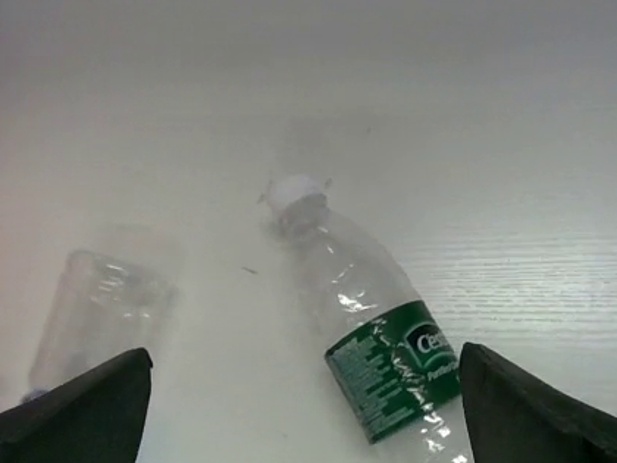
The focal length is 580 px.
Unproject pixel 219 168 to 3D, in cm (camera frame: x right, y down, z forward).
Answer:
(-6.1, -4.3, 40.7)

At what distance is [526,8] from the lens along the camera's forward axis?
0.384 metres

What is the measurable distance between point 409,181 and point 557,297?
11.4 centimetres

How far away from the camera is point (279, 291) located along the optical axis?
0.371 metres

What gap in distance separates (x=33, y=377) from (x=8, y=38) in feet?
0.905

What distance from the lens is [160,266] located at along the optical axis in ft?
1.301

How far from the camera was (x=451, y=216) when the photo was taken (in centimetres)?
35.7

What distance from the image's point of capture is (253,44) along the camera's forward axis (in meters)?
0.428

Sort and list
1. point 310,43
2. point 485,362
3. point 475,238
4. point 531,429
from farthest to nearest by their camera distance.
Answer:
point 310,43 → point 475,238 → point 485,362 → point 531,429

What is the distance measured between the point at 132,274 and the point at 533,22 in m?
0.312

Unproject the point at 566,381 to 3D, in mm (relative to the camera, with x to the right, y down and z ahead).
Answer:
(145, 84, 315)

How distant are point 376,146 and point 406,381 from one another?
166 mm

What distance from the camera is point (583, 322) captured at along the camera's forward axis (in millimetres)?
321

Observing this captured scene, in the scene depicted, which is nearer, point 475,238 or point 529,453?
point 529,453

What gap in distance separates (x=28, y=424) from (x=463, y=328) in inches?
11.05

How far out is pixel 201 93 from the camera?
1.401ft

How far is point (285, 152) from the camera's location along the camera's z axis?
1.304 feet

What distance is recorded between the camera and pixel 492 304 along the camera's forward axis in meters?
0.336

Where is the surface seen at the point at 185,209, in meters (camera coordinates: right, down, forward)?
(-0.084, -0.015, 0.404)

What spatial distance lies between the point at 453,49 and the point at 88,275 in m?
0.291

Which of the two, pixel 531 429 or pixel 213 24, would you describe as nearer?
pixel 531 429

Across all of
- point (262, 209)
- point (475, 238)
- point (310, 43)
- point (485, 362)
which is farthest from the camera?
point (310, 43)

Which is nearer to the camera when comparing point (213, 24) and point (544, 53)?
point (544, 53)
